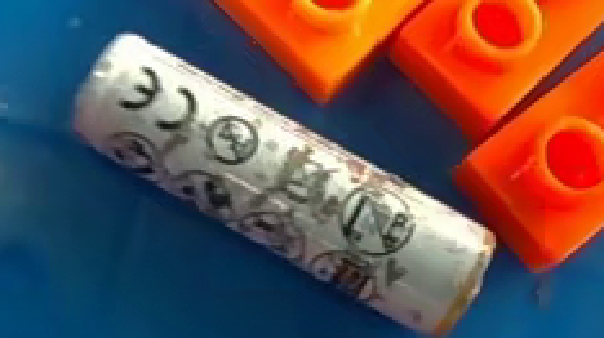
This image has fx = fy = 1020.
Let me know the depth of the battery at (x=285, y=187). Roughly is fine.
Approximately 12 cm
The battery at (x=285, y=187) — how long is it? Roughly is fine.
Approximately 5 cm
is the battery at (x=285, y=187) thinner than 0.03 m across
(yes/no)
Yes
